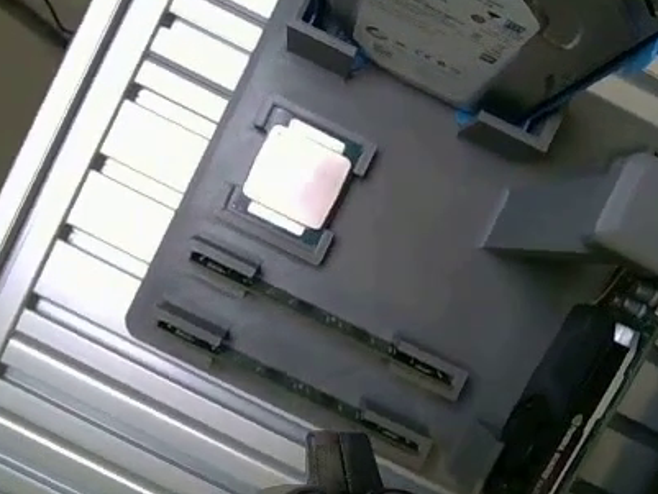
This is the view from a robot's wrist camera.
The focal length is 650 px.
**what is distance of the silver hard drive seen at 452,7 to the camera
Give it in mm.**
Roughly 225 mm

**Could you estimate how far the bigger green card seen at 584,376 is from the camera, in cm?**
Roughly 25 cm

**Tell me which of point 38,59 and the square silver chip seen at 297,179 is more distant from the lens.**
Point 38,59

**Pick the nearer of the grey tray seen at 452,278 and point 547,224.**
Point 547,224

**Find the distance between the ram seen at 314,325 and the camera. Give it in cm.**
Roughly 32 cm

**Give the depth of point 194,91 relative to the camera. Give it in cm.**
Roughly 33 cm

